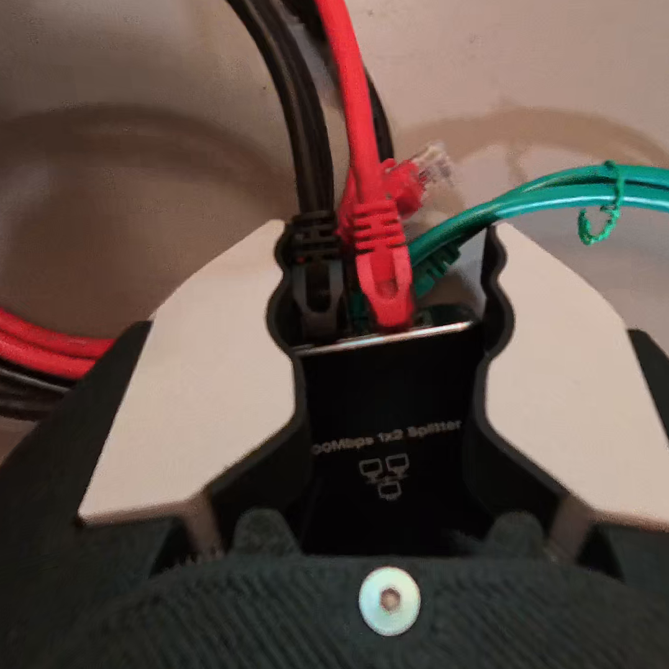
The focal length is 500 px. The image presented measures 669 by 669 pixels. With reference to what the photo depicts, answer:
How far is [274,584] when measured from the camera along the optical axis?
5.8 centimetres

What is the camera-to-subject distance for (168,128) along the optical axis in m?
0.152

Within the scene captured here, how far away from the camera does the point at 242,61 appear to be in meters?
0.149

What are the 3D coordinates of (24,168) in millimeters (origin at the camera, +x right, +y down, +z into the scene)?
(-90, -52, 154)

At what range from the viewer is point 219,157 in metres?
0.152

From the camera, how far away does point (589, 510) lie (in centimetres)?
6.4

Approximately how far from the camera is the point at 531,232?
0.149 metres

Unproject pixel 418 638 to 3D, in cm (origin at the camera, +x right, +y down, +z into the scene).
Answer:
(0.9, 2.8, 5.3)

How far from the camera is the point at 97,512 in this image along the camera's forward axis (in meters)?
0.070

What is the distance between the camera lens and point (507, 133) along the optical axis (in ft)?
0.482

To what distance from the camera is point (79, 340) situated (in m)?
0.150
